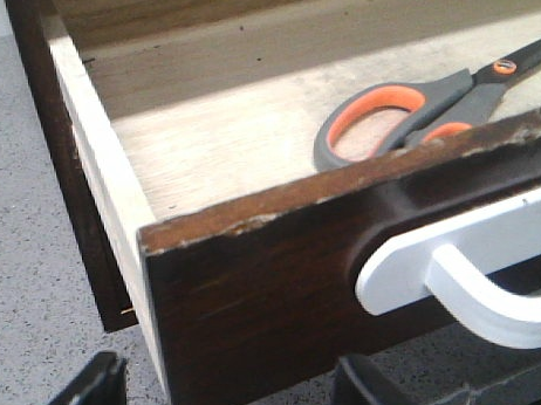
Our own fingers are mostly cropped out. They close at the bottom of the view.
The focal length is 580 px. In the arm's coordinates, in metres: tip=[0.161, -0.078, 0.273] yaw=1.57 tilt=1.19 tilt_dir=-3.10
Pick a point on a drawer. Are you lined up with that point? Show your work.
Drawer: pixel (262, 287)
Spot straight below the gripper: below the picture
Offset right in the picture ≈ 0.008 m
Offset up in the picture ≈ 0.032 m
Picture right, in the arm's axes = (cos(yaw), sin(yaw)) = (cos(1.57), sin(1.57)) = (0.001, 1.000)
Picture up, in the arm's axes = (-sin(yaw), cos(yaw)) = (-1.000, 0.001)
Move = offset right × picture right + offset up × picture up = 0.008 × (0.001, 1.000) + 0.032 × (-1.000, 0.001) = (-0.032, 0.008) m
Goal = tip + move = (0.161, -0.078) + (-0.032, 0.008) = (0.129, -0.070) m
Distance to move = √((-0.032)² + 0.008²) = 0.033 m
Lined up (within 0.02 m)? 0.033 ≥ 0.02, so no
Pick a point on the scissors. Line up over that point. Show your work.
Scissors: pixel (438, 94)
Spot straight below the gripper: below the picture
Offset right in the picture ≈ 0.099 m
Offset up in the picture ≈ 0.193 m
Picture right, in the arm's axes = (cos(yaw), sin(yaw)) = (cos(1.57), sin(1.57)) = (0.001, 1.000)
Picture up, in the arm's axes = (-sin(yaw), cos(yaw)) = (-1.000, 0.001)
Move = offset right × picture right + offset up × picture up = 0.099 × (0.001, 1.000) + 0.193 × (-1.000, 0.001) = (-0.193, 0.099) m
Goal = tip + move = (0.161, -0.078) + (-0.193, 0.099) = (-0.032, 0.021) m
Distance to move = √((-0.193)² + 0.099²) = 0.217 m
Lined up to begin with (within 0.02 m)? 0.217 ≥ 0.02, so no
